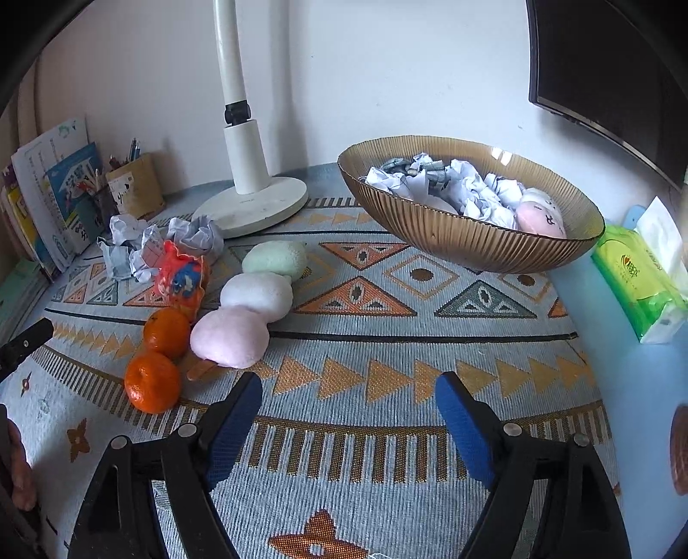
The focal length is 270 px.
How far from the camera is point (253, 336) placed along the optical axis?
14.2 centimetres

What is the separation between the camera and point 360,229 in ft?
0.858

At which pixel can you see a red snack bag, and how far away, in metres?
(180, 280), 0.180 metres

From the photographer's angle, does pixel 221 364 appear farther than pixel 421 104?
No

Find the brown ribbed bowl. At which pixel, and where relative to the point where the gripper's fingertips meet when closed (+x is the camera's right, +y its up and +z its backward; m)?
[464,241], offset (0.068, 0.075, -0.014)

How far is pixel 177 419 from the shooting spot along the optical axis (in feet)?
0.426

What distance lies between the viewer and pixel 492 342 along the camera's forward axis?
15.8 centimetres

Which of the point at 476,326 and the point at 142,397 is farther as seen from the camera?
the point at 476,326

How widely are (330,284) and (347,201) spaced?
6.12 inches

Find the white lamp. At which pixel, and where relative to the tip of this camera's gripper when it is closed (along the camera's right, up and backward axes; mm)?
(252, 189), offset (-130, 194, -191)

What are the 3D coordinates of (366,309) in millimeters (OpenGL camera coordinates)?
(13, -3, -186)

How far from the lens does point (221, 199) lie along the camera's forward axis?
0.321 m

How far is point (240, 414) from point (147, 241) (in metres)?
0.220

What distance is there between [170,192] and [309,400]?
49.5 centimetres

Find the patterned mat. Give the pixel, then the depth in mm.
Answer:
(386, 327), 174 mm

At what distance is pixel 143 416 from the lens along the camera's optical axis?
0.420 ft

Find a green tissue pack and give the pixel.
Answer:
(640, 280)

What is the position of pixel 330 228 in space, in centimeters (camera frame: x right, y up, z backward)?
(-1.7, 7.9, -26.6)

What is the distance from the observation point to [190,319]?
0.586 ft

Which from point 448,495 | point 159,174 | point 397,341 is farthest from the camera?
point 159,174

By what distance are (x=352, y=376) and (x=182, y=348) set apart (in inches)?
4.65

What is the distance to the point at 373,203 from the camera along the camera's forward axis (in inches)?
6.99
